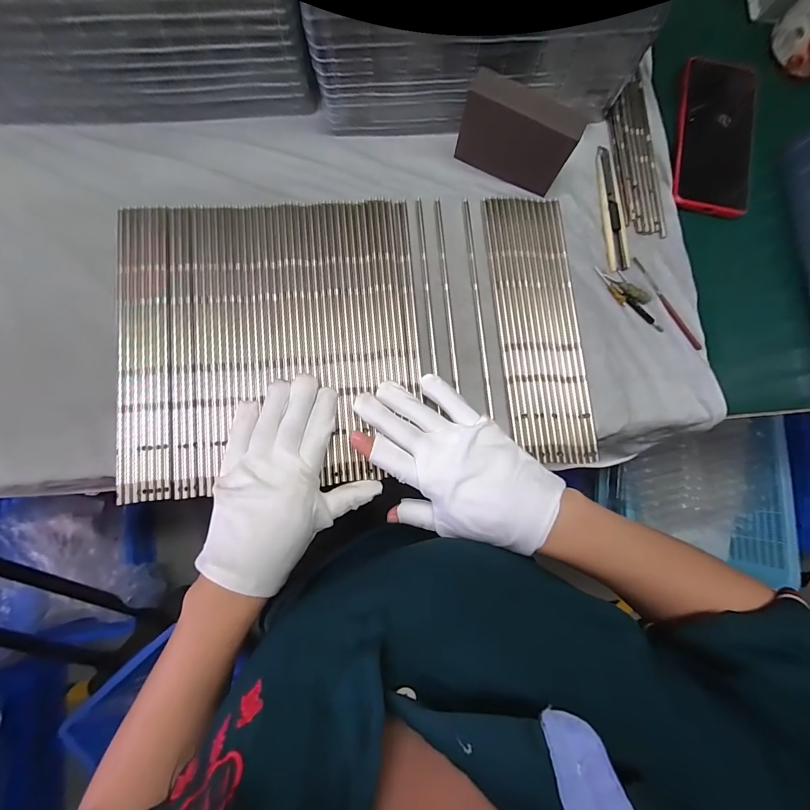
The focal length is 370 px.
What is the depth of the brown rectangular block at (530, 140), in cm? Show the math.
Edges: (467, 95), (576, 146)
Actual span across the view ~ 10.7 cm
Span in the image = sqrt((576 - 467)**2 + (146 - 95)**2) = 120 px
Distance = focal length * actual span / span in the image = 370 * 10.7 / 120 = 33.0 cm
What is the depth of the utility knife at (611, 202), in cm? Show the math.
Edges: (604, 147), (620, 273)
Actual span across the view ~ 12.5 cm
Span in the image = sqrt((620 - 604)**2 + (273 - 147)**2) = 127 px
Distance = focal length * actual span / span in the image = 370 * 12.5 / 127 = 36.4 cm
